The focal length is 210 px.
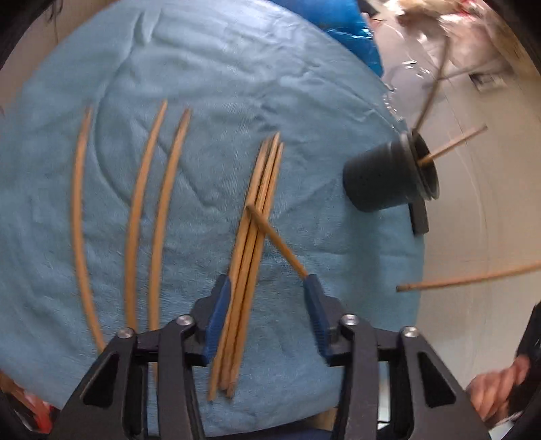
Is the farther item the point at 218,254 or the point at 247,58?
the point at 247,58

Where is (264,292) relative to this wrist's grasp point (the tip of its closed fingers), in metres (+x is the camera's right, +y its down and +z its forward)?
(-0.003, 0.022, 0.040)

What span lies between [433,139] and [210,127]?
64.0cm

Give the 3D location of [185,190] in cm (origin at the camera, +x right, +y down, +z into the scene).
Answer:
(-6.5, -2.8, 15.1)

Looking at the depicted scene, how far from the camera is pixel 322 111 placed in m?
0.244

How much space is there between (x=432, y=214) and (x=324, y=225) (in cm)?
45.0

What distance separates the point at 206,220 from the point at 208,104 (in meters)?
0.113

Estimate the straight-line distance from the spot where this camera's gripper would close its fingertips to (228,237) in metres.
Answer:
0.052

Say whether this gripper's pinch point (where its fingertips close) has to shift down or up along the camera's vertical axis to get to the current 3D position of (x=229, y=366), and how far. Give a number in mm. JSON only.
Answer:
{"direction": "down", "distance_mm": 79}

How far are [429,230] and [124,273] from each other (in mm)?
629

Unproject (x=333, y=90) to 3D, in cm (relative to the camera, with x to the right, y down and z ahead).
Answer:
(10.4, -21.8, 27.0)

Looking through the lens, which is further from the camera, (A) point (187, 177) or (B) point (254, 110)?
(B) point (254, 110)

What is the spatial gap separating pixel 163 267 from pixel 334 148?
23.2 cm

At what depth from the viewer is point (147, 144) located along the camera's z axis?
137 mm

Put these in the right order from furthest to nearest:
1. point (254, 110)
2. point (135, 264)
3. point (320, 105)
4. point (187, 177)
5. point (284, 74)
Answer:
1. point (320, 105)
2. point (284, 74)
3. point (254, 110)
4. point (187, 177)
5. point (135, 264)

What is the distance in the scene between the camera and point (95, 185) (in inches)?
4.47

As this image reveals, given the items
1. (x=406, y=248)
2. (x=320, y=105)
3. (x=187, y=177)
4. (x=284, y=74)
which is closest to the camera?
(x=187, y=177)

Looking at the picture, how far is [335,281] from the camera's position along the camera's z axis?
21.2 centimetres

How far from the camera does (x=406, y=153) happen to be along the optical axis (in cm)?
16.1

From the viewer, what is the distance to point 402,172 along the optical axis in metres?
0.172

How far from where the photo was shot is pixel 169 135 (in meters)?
0.147

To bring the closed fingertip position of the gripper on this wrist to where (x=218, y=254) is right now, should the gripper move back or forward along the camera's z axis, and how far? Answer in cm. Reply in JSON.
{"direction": "forward", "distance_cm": 2.7}

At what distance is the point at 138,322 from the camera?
0.384 ft

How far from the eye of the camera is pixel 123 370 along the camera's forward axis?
45mm

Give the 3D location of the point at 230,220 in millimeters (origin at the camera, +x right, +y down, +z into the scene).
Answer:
(-31, -5, 166)

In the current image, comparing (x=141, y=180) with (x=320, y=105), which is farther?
(x=320, y=105)

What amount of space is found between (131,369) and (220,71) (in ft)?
0.840
